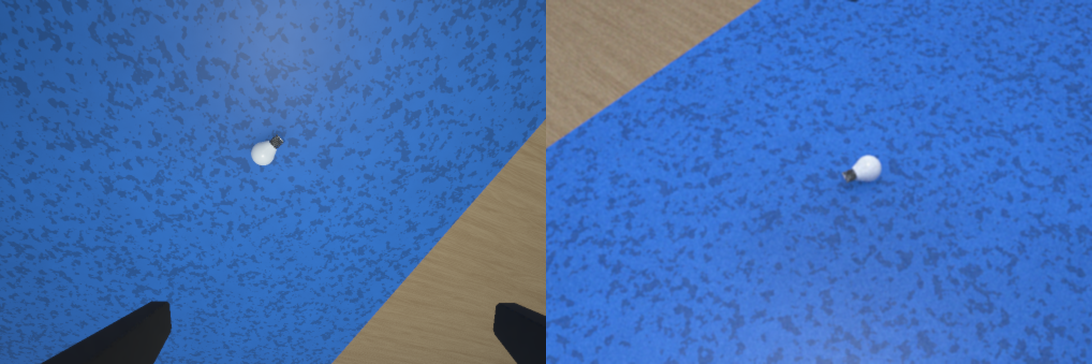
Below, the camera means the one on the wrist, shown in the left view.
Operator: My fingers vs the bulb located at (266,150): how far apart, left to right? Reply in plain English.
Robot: For the fingers to line up with the bulb located at (266,150), the hand should shift 46 mm to the left.
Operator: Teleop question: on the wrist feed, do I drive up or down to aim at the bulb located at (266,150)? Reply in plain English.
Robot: In the wrist camera frame, the gripper points at the bulb located at (266,150) by going up.
